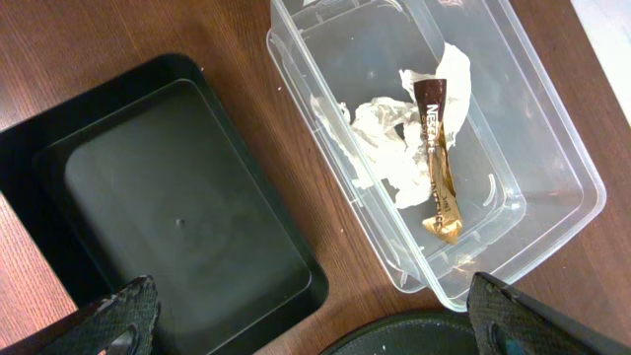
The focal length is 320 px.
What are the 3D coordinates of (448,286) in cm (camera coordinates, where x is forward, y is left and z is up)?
(29.0, -12.0, -9.8)

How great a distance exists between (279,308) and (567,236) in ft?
0.892

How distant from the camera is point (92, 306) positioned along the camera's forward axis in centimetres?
7.3

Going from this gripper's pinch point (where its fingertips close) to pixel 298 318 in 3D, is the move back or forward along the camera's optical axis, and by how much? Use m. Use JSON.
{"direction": "forward", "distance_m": 0.212}

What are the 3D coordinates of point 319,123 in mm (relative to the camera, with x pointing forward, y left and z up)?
(334, -4, 57)

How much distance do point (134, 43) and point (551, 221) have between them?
440mm

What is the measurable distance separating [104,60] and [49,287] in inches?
8.68

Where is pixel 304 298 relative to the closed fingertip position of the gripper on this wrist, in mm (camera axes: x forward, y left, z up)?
(230, 12, -88)

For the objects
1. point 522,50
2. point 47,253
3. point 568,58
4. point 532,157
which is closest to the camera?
point 47,253

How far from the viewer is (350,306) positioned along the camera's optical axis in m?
0.342

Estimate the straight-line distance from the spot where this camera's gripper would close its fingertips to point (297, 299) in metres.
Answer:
0.250

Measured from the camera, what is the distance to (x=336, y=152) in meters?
0.337

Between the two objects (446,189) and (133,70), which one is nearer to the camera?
(133,70)

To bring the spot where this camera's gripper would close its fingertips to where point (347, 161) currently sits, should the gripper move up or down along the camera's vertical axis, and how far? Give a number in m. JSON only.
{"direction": "up", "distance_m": 0.052}

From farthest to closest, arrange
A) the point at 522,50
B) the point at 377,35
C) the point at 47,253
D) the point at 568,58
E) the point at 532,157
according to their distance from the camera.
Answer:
the point at 568,58
the point at 377,35
the point at 532,157
the point at 522,50
the point at 47,253

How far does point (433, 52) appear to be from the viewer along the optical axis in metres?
0.372

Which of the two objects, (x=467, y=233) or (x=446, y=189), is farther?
(x=467, y=233)

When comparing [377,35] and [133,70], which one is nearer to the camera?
[133,70]

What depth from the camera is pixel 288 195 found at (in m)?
0.337

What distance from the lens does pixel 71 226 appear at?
0.297m

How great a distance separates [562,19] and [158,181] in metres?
0.531

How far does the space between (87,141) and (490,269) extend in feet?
1.297

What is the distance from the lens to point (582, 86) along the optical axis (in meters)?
0.413

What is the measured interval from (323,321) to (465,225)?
19.3 centimetres

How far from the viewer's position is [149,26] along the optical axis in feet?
1.052

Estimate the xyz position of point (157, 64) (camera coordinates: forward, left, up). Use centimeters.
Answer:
(29.5, 14.8, 10.6)

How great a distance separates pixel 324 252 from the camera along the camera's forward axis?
34.0cm
